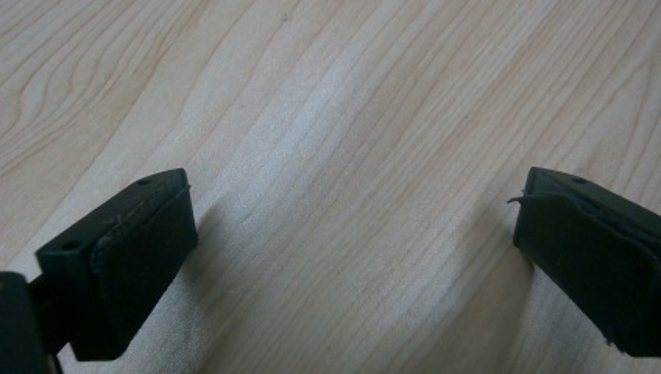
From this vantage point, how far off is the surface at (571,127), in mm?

111 millimeters.

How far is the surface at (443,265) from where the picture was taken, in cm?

9.4 centimeters.

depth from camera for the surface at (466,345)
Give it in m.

0.086 meters.

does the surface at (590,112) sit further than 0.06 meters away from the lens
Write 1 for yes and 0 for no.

1

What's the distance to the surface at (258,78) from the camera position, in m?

0.117 meters.

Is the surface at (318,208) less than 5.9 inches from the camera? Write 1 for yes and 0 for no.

1

